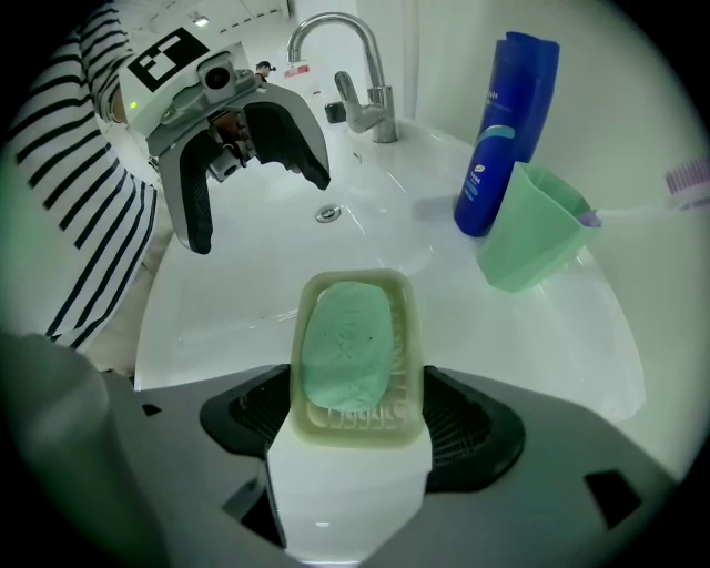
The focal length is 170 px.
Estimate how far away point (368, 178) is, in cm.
28.2
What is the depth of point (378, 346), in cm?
8.3
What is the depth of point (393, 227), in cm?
24.7
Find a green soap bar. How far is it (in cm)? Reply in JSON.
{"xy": [348, 342], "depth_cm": 8.5}
